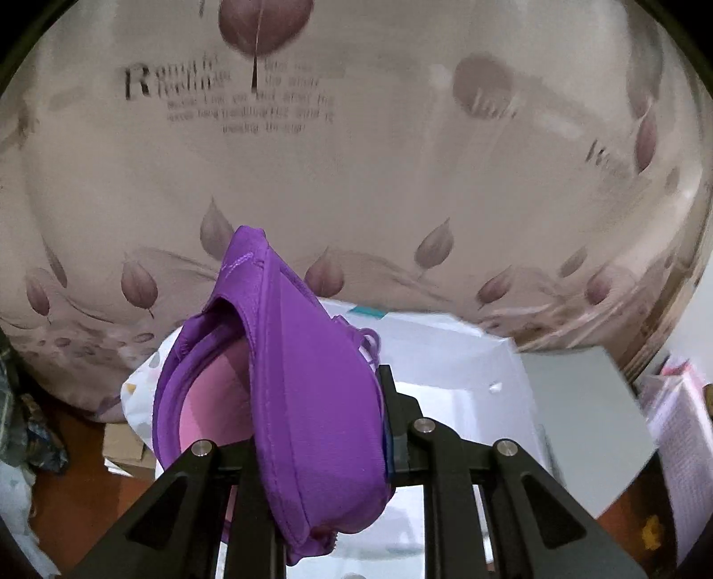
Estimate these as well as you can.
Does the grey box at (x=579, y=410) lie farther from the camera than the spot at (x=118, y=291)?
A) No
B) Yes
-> B) Yes
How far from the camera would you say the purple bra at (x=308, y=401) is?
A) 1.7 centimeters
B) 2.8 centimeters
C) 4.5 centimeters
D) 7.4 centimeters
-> D) 7.4 centimeters
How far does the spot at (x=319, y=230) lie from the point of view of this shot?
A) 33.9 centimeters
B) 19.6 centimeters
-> A) 33.9 centimeters
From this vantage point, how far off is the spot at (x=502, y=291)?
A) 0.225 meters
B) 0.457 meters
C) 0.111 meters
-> B) 0.457 meters
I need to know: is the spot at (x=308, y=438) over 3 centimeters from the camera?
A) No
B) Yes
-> B) Yes
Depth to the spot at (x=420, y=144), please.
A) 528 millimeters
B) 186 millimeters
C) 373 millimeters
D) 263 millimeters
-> D) 263 millimeters
